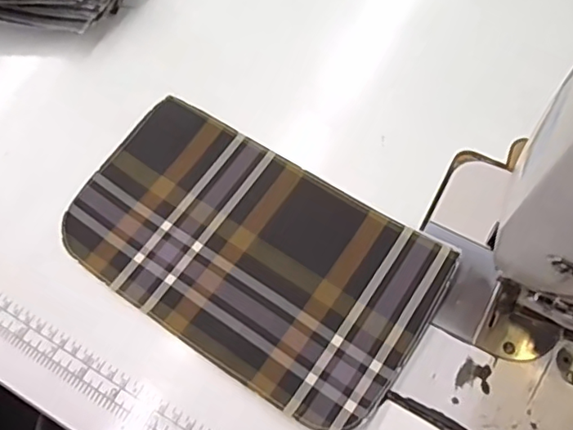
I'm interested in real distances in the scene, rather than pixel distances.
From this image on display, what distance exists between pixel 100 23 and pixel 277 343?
0.305 meters

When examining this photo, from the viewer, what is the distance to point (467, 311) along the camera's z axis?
1.181ft

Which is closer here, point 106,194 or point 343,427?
point 343,427

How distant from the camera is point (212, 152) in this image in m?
0.411

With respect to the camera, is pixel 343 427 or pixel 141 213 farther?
pixel 141 213

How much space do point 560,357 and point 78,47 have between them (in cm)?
41.9

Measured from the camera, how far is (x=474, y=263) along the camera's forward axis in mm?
370

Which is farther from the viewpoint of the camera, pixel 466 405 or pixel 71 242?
pixel 71 242

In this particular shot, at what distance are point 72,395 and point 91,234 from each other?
107mm

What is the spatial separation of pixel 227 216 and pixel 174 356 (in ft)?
0.334

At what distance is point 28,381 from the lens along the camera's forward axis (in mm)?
349

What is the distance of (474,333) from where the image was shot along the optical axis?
355mm

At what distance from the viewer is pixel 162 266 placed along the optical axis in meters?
0.376

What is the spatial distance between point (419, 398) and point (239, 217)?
0.165 m

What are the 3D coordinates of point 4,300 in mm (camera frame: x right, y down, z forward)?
(-191, 58, 368)

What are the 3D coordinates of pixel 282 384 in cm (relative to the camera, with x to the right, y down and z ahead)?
(-0.3, 10.4, 34.2)

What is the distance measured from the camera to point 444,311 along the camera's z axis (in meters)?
0.359

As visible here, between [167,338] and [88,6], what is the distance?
273 millimetres

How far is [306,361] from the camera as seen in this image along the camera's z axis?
1.143 feet

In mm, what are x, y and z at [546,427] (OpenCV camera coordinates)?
(151, 124, 329)

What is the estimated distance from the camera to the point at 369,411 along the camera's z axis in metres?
0.333
